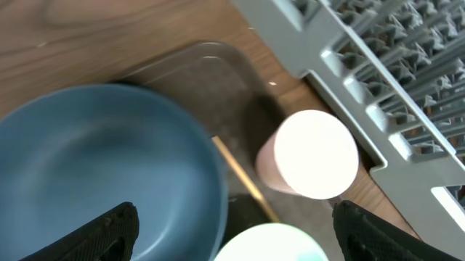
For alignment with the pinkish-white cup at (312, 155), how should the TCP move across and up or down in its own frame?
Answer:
Right 6.7 cm; down 3.4 cm
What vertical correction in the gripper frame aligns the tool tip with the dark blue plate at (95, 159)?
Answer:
Down 5.5 cm
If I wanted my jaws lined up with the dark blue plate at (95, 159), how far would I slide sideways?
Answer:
Left 13.6 cm
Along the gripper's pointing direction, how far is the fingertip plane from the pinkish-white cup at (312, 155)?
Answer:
9.9 cm
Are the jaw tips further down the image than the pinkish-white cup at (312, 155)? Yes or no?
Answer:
Yes
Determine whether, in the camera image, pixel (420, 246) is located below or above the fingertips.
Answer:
Below
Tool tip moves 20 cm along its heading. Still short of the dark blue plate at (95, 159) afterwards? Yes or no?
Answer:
No
